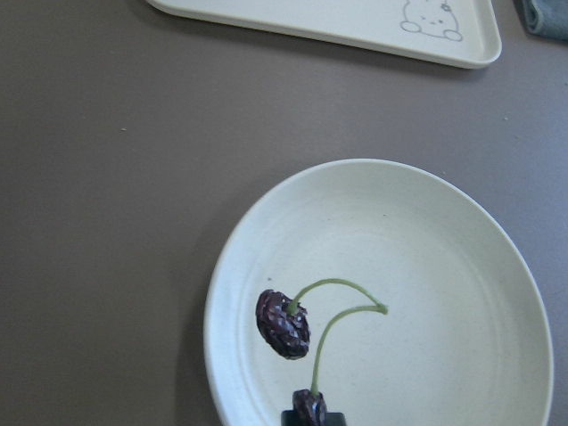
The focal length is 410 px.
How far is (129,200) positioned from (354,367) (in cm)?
16.3

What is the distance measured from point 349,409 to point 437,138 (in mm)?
208

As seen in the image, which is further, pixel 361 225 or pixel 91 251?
pixel 361 225

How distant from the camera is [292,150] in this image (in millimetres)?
287

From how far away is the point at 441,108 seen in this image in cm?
33.5

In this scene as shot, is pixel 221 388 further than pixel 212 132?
No

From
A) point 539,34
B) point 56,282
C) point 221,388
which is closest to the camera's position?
point 221,388

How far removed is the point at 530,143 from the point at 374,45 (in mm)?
153

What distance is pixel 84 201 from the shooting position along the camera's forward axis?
0.241 meters

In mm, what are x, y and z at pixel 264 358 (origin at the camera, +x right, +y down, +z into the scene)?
(-11, 79, 225)

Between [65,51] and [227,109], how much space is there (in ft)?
0.372

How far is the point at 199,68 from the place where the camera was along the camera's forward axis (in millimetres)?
296

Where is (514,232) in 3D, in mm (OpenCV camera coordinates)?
(169, 14, 304)

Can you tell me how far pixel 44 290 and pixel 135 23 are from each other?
0.644 feet

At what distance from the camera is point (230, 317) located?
0.217 metres

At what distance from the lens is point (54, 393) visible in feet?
0.658

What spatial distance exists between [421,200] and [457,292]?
2.49 inches

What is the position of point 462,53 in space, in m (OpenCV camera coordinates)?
(0.157, -0.140, 0.365)

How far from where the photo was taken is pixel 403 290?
0.857 ft

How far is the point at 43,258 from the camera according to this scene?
22.4 centimetres

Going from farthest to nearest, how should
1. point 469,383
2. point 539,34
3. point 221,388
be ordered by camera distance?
1. point 539,34
2. point 469,383
3. point 221,388

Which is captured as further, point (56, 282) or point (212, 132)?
point (212, 132)

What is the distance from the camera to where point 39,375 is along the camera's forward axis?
0.202 meters
